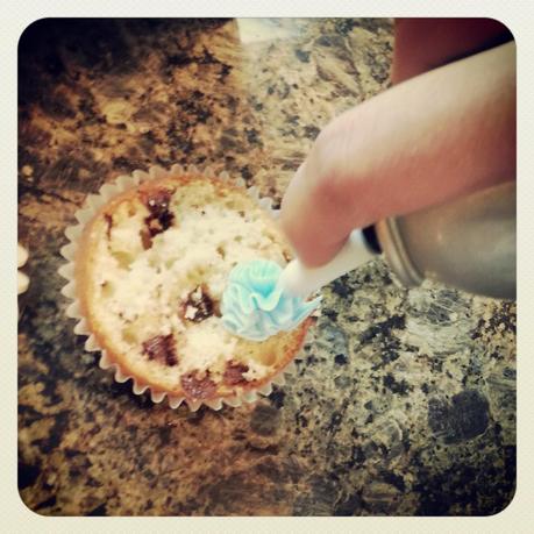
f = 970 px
Query: The cupcake @ 178,287 to the blue frosting swirl @ 261,301, how far?
(A) 105 millimetres (B) 11 millimetres (C) 49 millimetres (D) 23 millimetres
Result: D
Query: How far does the blue frosting swirl lie from the point of view of this shot?
(A) 145 millimetres (B) 260 millimetres
Result: B
Query: the depth at the fluted paper wrapper?
(A) 259 millimetres (B) 126 millimetres
Result: A
Query: How much is the distance from the fluted paper wrapper @ 75,303 to the surface at 431,451?
(A) 43 millimetres (B) 68 millimetres (C) 166 millimetres (D) 106 millimetres
Result: D
Query: How long would a straight line from the chocolate chip @ 156,214 to the surface at 15,278 be?
(A) 89 millimetres (B) 41 millimetres
Result: B
